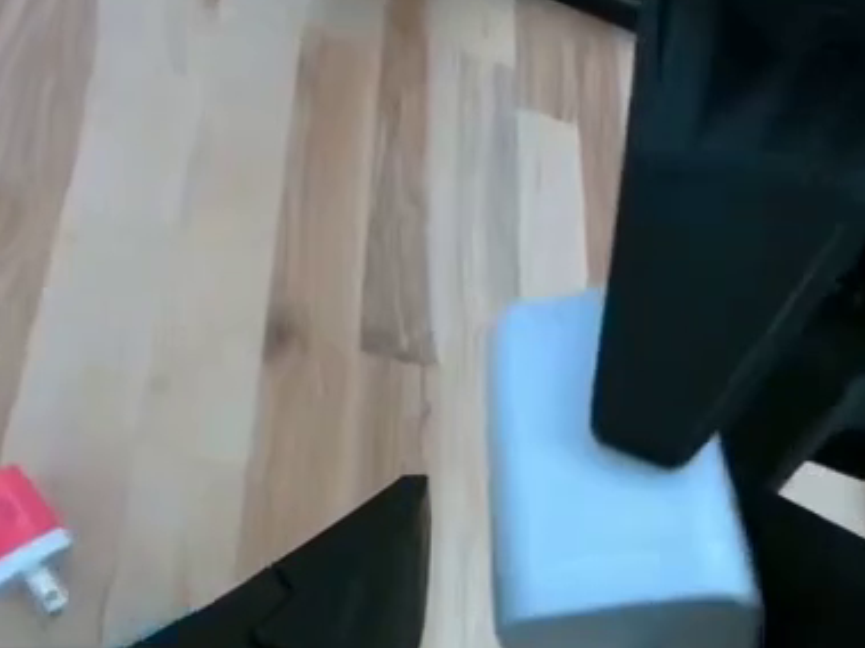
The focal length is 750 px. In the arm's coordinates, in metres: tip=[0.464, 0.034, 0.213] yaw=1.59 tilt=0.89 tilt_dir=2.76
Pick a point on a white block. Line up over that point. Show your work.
White block: pixel (626, 592)
Spot straight below the gripper: (579, 509)
Gap right in the picture ≈ -0.007 m (measured in the arm's xy plane; from this camera angle, the point appears right of the landing spot)
Gap up in the picture ≈ -0.016 m
Picture right, in the arm's axes = (cos(yaw), sin(yaw)) = (cos(1.59), sin(1.59)) = (-0.019, 1.000)
Picture up, in the arm's axes = (-sin(yaw), cos(yaw)) = (-1.000, -0.019)
Move = gap right × picture right + gap up × picture up = -0.007 × (-0.019, 1.000) + (-0.016) × (-1.000, -0.019) = (0.016, -0.007) m
Target = tip + move = (0.464, 0.034) + (0.016, -0.007) = (0.480, 0.027) m
Length of the move = √(0.016² + (-0.007)²) = 0.017 m
Already lined up (within 0.02 m)? 0.017 < 0.02, so yes
